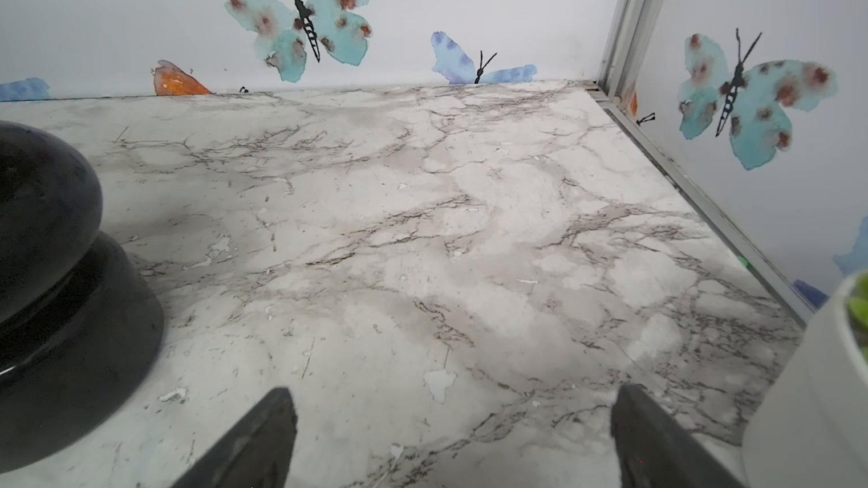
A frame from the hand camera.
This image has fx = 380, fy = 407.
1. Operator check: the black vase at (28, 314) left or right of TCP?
Hmm, left.
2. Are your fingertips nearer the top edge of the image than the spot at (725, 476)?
Yes.
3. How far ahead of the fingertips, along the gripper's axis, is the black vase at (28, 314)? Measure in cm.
Still 3.8 cm.
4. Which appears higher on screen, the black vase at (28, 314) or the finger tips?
The black vase at (28, 314) is higher in the 2D image.
